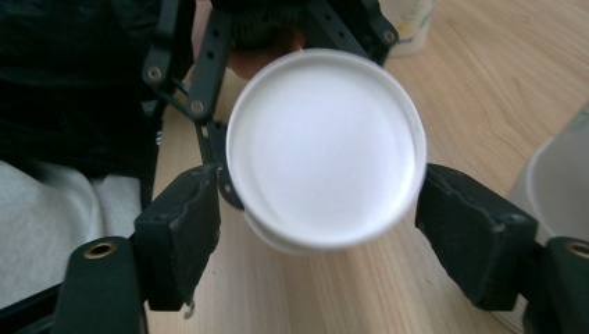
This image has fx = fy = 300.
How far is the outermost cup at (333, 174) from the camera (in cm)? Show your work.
Physical size ≈ 5.7 cm
Edge pixels: (294, 53), (356, 242)
Size in the image = √((356 − 294)² + (242 − 53)²) = 199 px
Distance = focal length × physical size ÷ size in the image = 300 × 5.7 ÷ 199 = 8.6 cm
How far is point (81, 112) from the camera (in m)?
0.327
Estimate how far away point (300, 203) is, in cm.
8.4
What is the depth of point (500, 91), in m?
0.261
